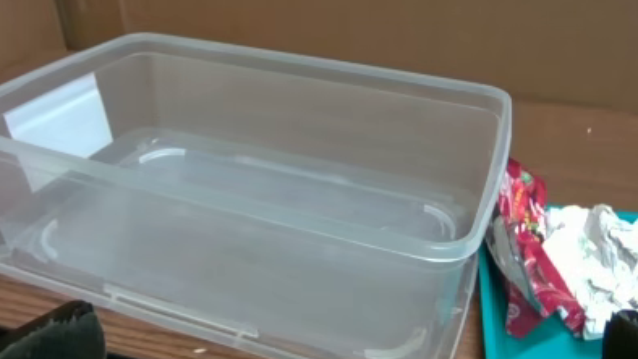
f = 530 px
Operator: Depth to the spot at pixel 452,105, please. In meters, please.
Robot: 0.401 m.
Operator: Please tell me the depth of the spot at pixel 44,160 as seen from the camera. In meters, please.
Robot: 0.304 m.
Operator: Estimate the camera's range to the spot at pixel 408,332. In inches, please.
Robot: 11.8 in.
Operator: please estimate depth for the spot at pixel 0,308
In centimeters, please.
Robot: 34.0 cm.
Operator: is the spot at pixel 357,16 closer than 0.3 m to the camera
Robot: No.
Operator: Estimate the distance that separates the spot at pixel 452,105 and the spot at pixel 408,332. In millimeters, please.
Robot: 184 mm.
